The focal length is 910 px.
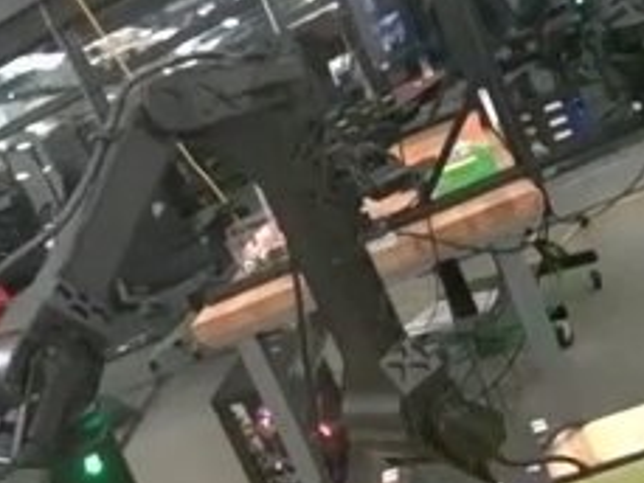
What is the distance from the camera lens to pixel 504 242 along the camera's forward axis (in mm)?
1880

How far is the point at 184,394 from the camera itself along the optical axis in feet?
14.894

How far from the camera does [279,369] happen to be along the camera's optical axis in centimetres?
206.5

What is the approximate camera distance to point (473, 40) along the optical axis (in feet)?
8.033

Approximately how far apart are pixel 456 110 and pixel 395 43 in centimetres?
80.4

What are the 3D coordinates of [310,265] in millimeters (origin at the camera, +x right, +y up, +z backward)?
(-10, -18, -652)

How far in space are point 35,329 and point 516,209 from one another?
147.9 centimetres

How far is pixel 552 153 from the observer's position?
6.823 ft

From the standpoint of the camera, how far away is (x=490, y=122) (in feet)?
7.331

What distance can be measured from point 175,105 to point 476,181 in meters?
1.496

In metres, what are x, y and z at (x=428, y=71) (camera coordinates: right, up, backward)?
(0.324, 0.539, -3.121)

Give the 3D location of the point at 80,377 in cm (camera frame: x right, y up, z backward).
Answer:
(-13.9, -7.8, -50.7)

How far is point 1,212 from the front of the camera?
4715 mm

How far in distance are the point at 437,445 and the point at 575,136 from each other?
157.9cm

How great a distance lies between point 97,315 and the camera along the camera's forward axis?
20.70 inches

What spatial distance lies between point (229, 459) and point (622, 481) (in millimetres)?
2936

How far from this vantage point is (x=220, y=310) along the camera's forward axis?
200.9 cm

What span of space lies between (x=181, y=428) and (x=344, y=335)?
350.3 centimetres
